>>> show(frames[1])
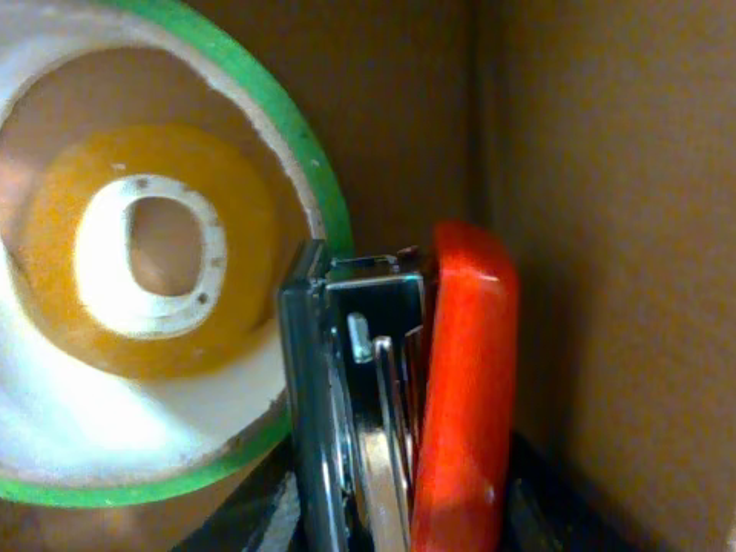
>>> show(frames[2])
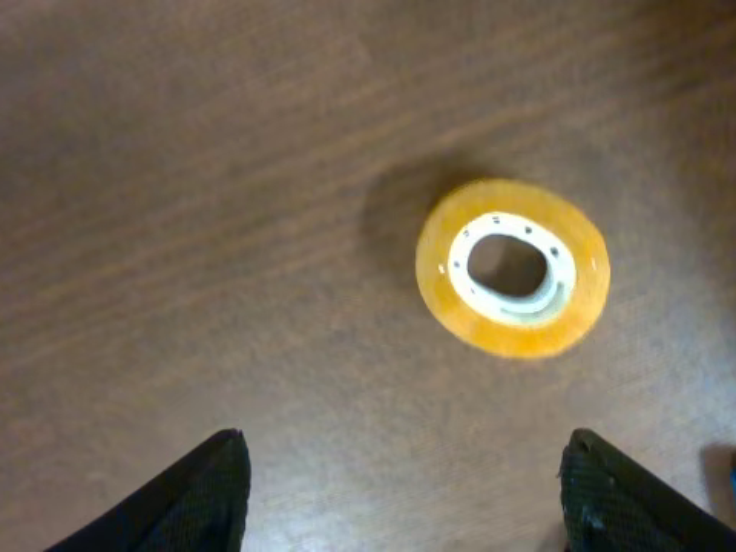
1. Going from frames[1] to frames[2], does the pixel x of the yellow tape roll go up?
yes
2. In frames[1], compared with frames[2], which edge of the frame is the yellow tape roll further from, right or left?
right
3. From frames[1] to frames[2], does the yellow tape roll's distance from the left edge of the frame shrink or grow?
grow
